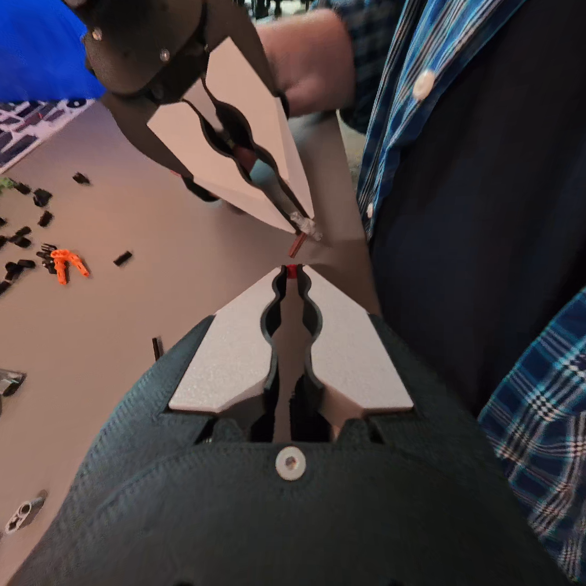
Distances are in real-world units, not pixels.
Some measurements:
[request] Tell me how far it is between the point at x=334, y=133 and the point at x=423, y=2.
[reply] 164mm
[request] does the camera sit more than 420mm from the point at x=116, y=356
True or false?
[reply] false
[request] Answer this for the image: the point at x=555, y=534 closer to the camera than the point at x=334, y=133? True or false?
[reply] true
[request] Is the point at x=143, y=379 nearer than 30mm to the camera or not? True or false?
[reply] false
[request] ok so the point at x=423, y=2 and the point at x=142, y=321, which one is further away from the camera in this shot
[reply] That's the point at x=142, y=321.
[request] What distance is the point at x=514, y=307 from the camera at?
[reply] 111mm or so.
